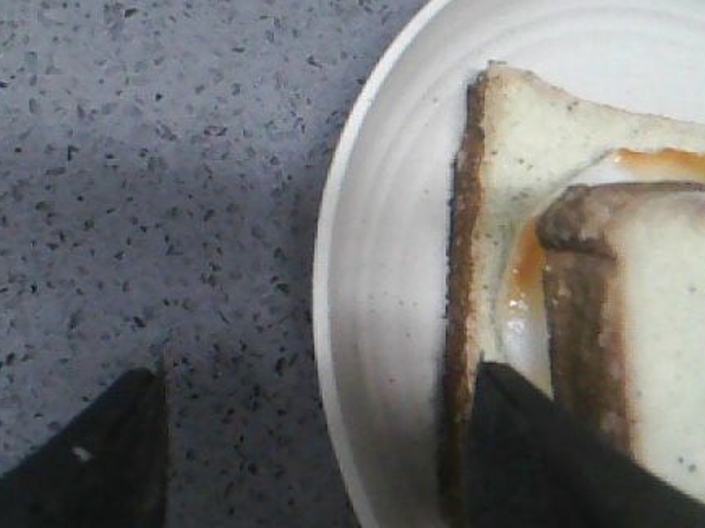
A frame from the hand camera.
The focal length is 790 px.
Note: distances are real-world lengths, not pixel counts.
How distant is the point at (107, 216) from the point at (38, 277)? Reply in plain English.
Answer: The real-world distance between the point at (38, 277) and the point at (107, 216) is approximately 2.0 cm.
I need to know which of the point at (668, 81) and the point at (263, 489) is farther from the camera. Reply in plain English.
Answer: In this photo, of the point at (668, 81) and the point at (263, 489), the more distant one is the point at (668, 81).
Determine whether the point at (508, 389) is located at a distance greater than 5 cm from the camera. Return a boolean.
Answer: true
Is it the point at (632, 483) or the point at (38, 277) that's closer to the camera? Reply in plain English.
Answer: Measured from the camera, the closer of the point at (632, 483) and the point at (38, 277) is the point at (632, 483).
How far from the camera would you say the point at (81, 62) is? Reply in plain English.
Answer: The range from the camera to the point at (81, 62) is 17.9 cm.
